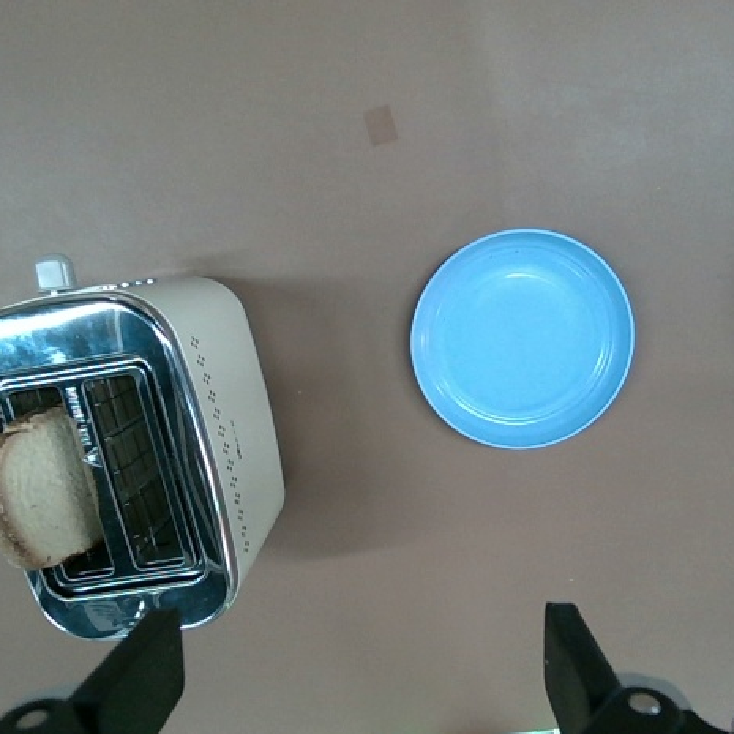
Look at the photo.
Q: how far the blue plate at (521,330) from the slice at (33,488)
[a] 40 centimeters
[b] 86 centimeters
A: [a] 40 centimeters
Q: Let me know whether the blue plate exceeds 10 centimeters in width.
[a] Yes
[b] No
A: [a] Yes
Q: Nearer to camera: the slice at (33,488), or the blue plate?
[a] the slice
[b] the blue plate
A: [a] the slice
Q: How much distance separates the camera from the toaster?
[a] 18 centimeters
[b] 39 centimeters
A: [b] 39 centimeters
